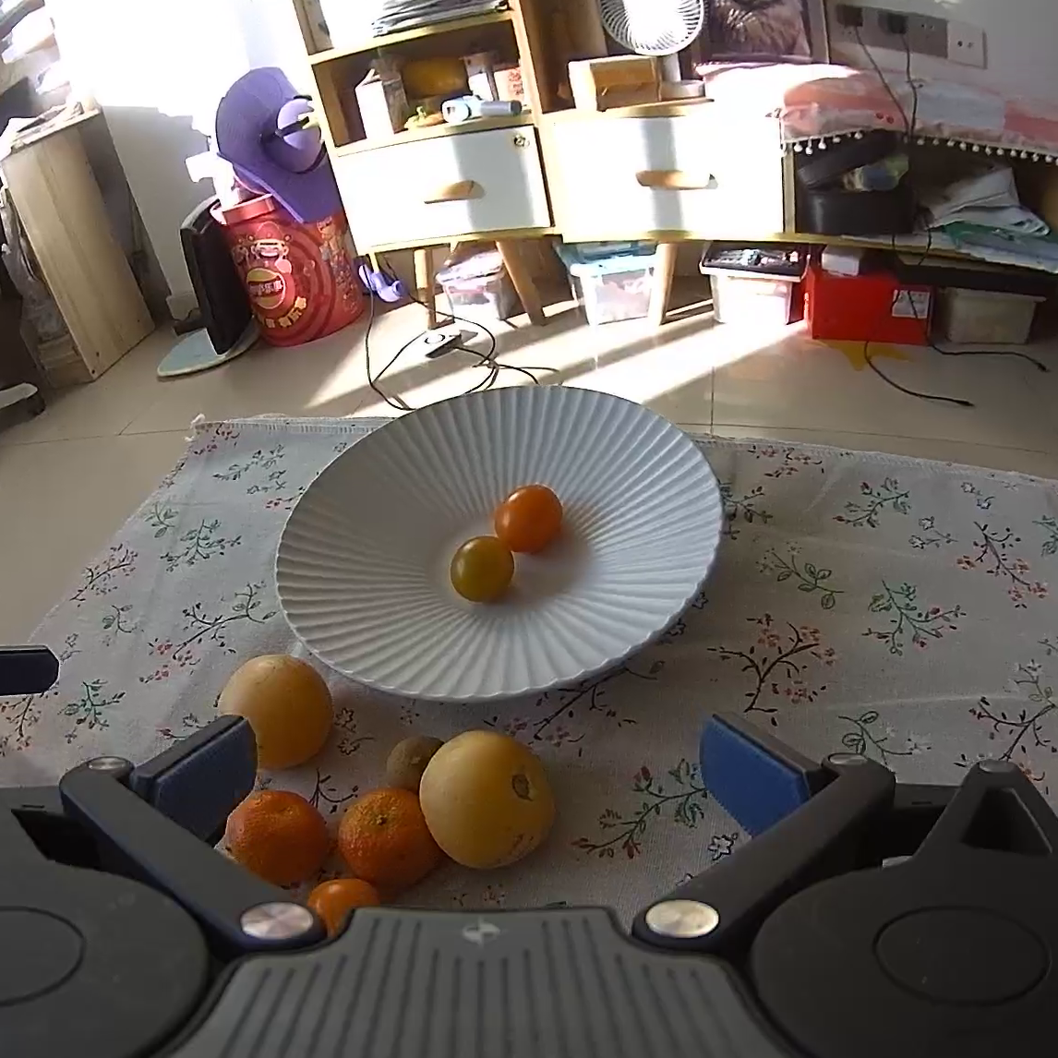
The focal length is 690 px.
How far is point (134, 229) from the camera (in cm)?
158.4
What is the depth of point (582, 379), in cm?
107.8
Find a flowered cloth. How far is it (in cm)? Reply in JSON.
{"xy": [946, 599], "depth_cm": 27.0}
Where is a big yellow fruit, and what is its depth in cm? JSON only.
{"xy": [487, 799], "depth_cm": 21.5}
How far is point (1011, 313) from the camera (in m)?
0.889
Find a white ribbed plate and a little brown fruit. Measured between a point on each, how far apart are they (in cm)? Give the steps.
White ribbed plate: at (392, 636), depth ~ 29.3 cm
Little brown fruit: at (411, 758), depth ~ 25.1 cm
Gap across the image ~ 4.3 cm
Depth gap = 29.3 - 25.1 = 4.2 cm
Distance = sqrt(gap across the image**2 + depth gap**2) = sqrt(4.3**2 + 4.2**2) = 6.0 cm
